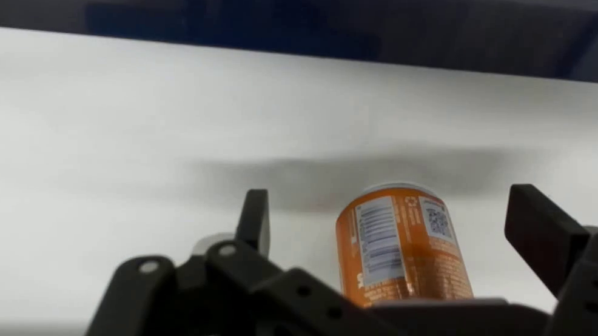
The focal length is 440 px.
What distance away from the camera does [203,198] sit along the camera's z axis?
0.708 feet

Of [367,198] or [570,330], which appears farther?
[367,198]

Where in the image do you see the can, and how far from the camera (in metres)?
(403, 244), 0.201 metres

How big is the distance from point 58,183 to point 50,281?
3.71 inches

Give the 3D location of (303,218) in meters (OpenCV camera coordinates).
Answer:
(0.002, 0.026, 0.231)

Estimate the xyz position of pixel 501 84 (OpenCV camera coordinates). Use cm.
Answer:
(8.1, -3.4, 17.6)

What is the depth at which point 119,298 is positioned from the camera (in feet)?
0.315

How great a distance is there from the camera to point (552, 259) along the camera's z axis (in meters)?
0.133

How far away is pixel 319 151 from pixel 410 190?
0.173 feet

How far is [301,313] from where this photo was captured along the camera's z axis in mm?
84

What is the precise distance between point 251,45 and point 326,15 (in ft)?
0.093

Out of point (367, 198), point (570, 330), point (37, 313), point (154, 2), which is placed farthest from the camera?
point (37, 313)

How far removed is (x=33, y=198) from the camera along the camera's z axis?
21.0 centimetres

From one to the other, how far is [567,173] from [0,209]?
10.83 inches

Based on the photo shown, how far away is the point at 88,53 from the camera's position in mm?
155

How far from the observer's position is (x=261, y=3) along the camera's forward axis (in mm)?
146

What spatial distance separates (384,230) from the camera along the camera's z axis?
207 millimetres

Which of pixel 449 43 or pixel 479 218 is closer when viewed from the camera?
pixel 449 43
